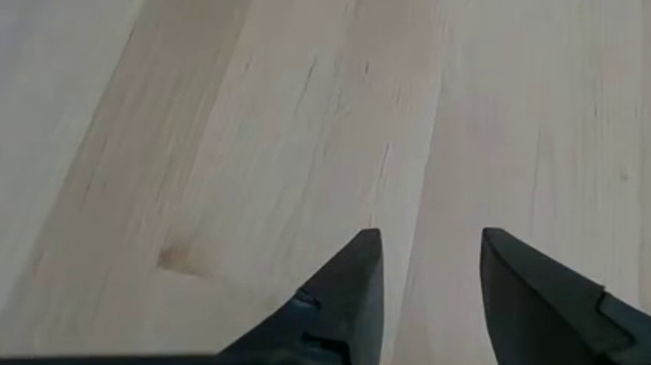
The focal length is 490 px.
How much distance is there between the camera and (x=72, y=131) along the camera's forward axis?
0.697 feet

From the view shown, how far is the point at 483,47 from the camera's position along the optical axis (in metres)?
0.222

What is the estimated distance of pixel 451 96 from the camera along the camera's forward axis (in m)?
0.214

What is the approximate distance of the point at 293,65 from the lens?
8.68 inches

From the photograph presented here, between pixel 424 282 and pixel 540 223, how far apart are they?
2.16 inches

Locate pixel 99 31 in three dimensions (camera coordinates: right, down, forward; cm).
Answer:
(-9.9, -6.7, 22.8)

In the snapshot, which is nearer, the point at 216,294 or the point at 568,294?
the point at 568,294

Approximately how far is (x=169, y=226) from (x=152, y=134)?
0.040 m

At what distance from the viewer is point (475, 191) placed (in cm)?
19.9

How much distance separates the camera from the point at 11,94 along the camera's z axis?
21.9 centimetres

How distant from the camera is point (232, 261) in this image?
0.633 feet

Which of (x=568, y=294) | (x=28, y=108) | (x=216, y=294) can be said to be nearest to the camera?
(x=568, y=294)

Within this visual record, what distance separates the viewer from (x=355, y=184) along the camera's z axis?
0.202 m

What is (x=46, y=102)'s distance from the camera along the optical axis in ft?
0.713

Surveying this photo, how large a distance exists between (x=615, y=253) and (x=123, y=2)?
240 mm

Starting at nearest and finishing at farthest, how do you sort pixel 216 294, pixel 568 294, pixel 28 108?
1. pixel 568 294
2. pixel 216 294
3. pixel 28 108

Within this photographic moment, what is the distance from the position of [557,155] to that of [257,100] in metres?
0.131

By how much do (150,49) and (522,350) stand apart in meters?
0.201

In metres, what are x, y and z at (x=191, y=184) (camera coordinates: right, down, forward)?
(-0.052, 0.001, 0.204)

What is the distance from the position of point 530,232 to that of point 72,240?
0.178 meters

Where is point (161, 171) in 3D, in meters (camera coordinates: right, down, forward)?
(-0.064, -0.004, 0.206)

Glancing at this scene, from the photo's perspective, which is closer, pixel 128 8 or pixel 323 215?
pixel 323 215
